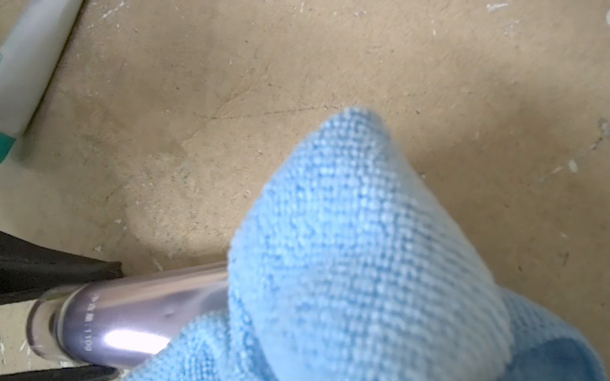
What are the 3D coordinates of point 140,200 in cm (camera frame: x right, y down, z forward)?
(-8.8, 0.6, 20.2)

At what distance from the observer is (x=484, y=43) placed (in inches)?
5.13

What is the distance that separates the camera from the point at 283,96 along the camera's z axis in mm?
169

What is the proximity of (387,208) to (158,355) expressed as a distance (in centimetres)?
7.4

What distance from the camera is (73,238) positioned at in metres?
0.224

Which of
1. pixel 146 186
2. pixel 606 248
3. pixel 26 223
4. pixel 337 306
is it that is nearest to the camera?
pixel 337 306

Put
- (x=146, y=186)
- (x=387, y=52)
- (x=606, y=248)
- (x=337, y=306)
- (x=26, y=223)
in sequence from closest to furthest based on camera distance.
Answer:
(x=337, y=306)
(x=606, y=248)
(x=387, y=52)
(x=146, y=186)
(x=26, y=223)

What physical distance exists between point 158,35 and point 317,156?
191mm

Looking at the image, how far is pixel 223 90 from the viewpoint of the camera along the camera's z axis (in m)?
0.188

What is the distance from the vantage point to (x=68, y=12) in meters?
0.260

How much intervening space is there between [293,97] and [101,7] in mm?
173

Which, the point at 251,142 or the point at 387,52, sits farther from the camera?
the point at 251,142

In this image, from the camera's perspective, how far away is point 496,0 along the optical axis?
0.132m

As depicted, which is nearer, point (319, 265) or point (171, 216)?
point (319, 265)

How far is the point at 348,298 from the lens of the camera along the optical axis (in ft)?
0.191

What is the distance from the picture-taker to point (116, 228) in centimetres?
20.7

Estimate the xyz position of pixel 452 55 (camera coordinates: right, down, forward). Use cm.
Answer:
(5.7, -4.8, 13.5)

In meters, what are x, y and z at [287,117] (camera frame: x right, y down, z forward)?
(-0.007, -0.031, 0.165)

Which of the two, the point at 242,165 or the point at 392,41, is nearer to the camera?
the point at 392,41

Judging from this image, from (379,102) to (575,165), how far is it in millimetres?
72

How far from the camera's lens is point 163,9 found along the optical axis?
0.224 metres

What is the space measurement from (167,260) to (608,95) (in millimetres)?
193
